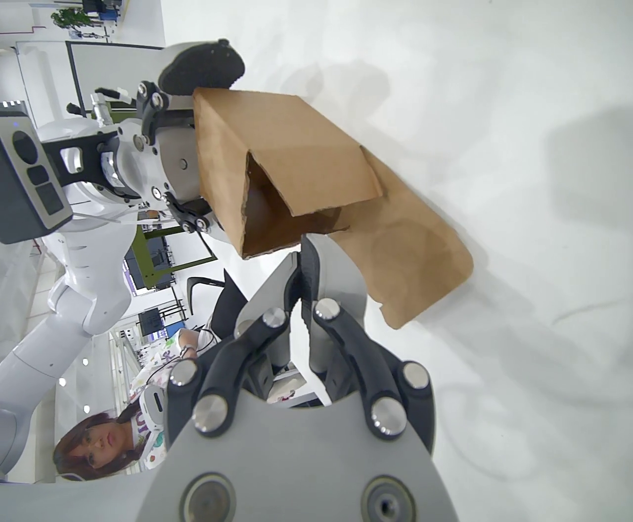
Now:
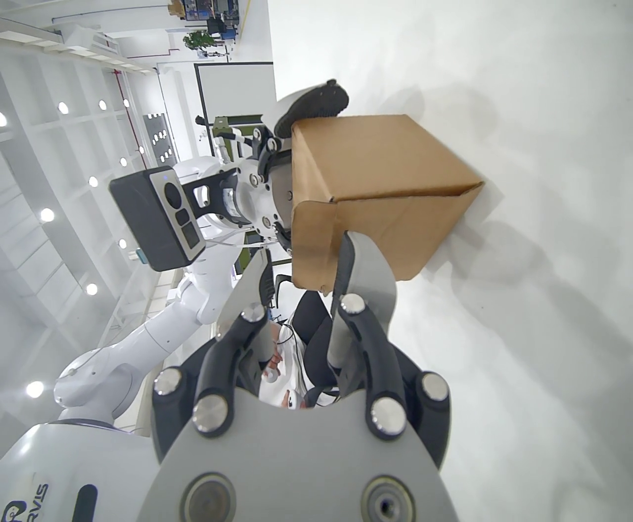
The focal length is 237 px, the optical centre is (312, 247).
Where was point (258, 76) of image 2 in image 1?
[145, 60]
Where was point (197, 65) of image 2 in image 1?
[69, 43]
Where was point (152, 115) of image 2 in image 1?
[8, 103]
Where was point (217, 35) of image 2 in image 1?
[95, 15]
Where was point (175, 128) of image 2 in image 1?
[39, 118]
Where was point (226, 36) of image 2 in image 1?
[105, 17]
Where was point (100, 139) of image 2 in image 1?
out of view
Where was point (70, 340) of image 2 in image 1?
out of view
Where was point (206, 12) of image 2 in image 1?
out of view
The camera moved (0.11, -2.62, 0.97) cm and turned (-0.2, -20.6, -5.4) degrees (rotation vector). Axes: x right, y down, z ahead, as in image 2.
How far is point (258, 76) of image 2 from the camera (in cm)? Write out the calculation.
Same point in image 1: (145, 60)
Lens distortion: too large to triangulate
Depth ≈ 131.3 cm
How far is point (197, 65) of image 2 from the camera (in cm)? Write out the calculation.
Same point in image 1: (69, 43)
Lens distortion: too large to triangulate
Depth ≈ 125.5 cm
